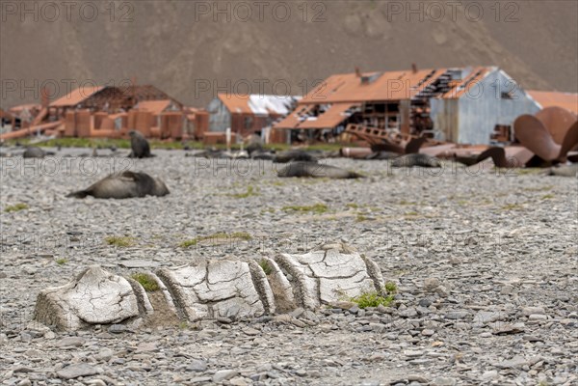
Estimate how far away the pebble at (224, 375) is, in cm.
555.9
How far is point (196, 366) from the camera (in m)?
5.812
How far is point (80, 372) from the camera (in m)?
5.664
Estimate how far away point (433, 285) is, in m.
7.852
